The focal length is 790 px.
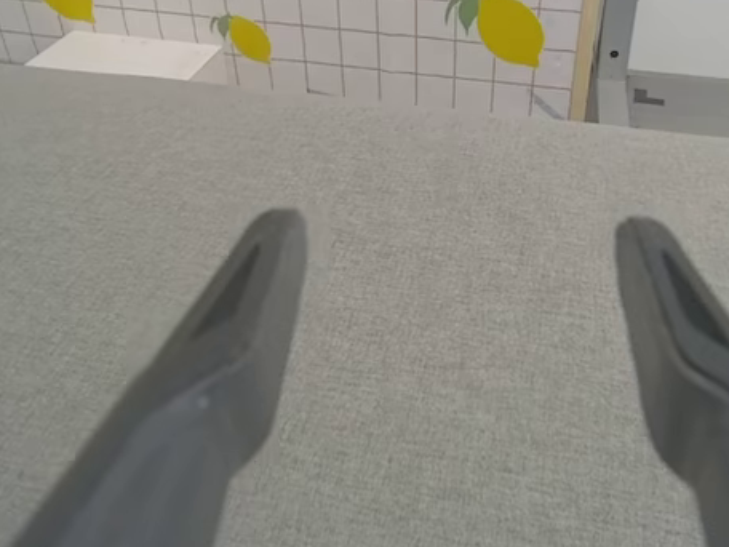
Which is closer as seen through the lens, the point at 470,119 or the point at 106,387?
the point at 106,387

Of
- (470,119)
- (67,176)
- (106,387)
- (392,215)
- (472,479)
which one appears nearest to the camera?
(472,479)

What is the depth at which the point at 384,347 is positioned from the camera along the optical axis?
305mm

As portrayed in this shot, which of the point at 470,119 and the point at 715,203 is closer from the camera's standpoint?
the point at 715,203

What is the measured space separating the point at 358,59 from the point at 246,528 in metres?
0.790

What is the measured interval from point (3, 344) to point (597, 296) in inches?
8.98

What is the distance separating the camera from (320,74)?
996 millimetres

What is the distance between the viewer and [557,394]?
285 millimetres

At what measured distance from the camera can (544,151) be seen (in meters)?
0.415

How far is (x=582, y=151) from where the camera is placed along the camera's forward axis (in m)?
0.415

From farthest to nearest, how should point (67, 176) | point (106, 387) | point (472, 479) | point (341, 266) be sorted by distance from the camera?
1. point (67, 176)
2. point (341, 266)
3. point (106, 387)
4. point (472, 479)

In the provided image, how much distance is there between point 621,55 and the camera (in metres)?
0.972

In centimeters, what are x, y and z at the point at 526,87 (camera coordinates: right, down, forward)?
(19.7, -22.4, 92.7)

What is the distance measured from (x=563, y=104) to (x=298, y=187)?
2.030ft

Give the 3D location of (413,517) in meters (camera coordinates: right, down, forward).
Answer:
(0.016, 0.073, 0.255)

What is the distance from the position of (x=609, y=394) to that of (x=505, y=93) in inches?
27.71

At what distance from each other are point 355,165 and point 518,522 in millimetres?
205

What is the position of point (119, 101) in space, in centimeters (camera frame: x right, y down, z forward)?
(-14.1, -10.0, 46.5)

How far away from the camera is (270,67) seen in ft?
3.312

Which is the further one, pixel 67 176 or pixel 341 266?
pixel 67 176

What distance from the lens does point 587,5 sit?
33.20 inches

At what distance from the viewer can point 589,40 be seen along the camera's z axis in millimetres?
870

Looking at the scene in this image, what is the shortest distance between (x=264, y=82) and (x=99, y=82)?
21.67 inches
